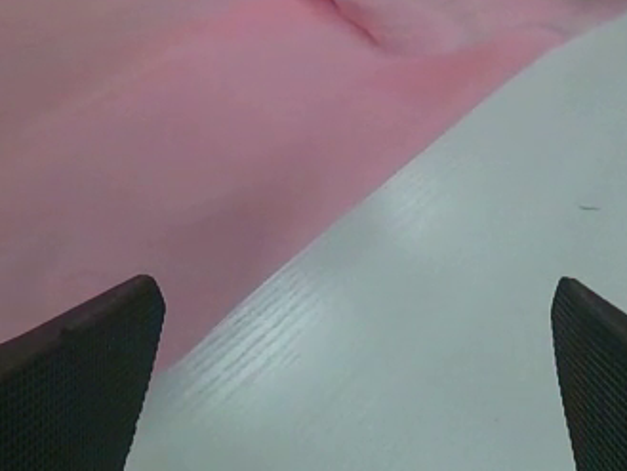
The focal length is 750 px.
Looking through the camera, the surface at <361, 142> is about 29.4 centimeters away.
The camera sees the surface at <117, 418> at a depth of 13.3 centimeters.
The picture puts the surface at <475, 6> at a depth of 29.2 centimeters.
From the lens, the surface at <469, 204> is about 33.6 centimeters away.
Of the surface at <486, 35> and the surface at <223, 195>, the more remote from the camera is the surface at <486, 35>.
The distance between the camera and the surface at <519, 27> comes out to 32.3 centimeters.
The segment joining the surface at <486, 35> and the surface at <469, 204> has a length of 7.7 centimeters.
